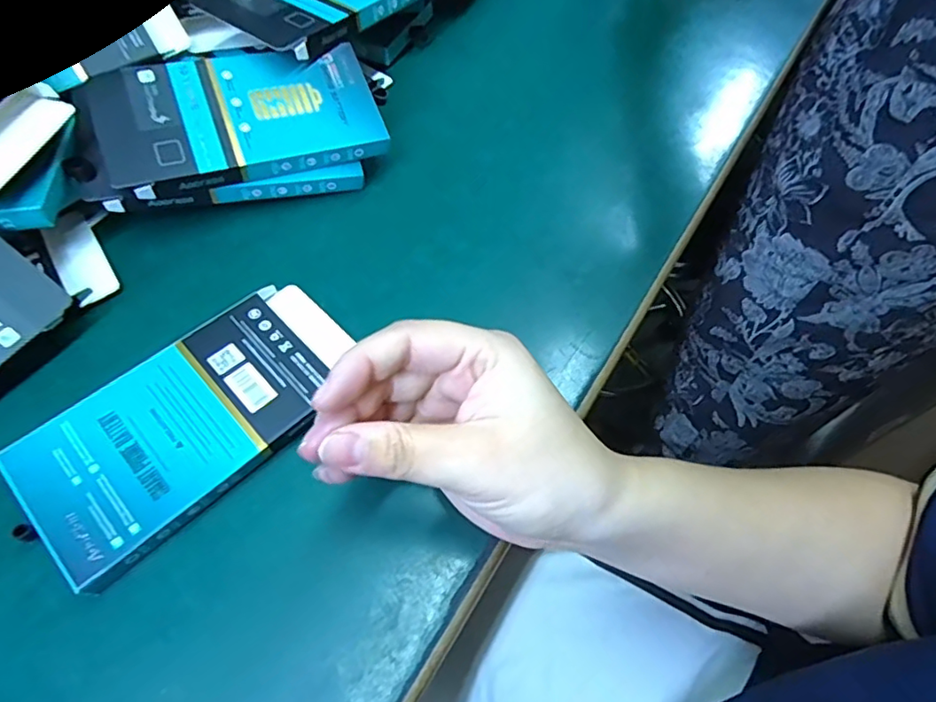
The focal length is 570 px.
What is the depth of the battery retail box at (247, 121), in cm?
33.2
